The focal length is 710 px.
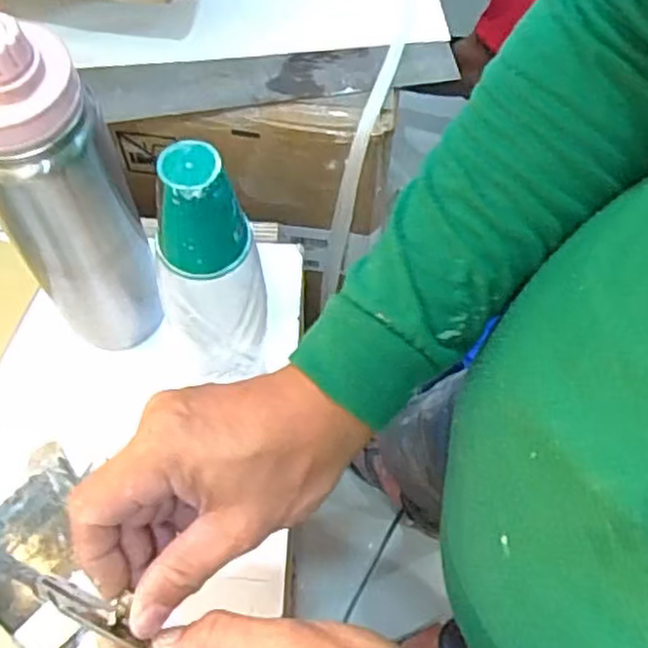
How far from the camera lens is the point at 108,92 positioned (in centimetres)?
56.3

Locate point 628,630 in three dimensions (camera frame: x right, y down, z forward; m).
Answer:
(0.094, 0.095, 0.228)

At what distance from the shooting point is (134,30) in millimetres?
598

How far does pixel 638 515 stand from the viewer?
0.214 m

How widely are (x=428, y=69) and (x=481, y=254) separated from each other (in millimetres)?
332

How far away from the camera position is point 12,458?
488 mm

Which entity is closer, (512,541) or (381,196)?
(512,541)

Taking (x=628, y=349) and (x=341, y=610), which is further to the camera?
(x=341, y=610)

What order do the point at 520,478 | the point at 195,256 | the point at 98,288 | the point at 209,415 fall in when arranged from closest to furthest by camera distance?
the point at 520,478, the point at 209,415, the point at 195,256, the point at 98,288

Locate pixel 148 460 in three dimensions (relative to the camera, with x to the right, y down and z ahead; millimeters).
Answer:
(-73, 57, 296)

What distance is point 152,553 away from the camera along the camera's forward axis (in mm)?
331

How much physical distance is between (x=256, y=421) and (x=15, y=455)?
0.263 m

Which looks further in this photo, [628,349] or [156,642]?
[156,642]

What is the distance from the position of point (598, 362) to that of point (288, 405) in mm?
131

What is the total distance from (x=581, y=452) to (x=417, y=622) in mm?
1027

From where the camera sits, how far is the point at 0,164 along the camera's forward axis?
0.339 m

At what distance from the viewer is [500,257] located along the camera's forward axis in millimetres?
324

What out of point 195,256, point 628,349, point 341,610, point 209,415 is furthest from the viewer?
point 341,610

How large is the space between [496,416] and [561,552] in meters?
0.059

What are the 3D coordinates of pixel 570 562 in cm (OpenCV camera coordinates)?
(8.4, 8.1, 24.9)

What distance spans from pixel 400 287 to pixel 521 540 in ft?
0.381

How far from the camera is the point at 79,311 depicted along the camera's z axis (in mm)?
464

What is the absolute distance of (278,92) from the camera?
0.574m
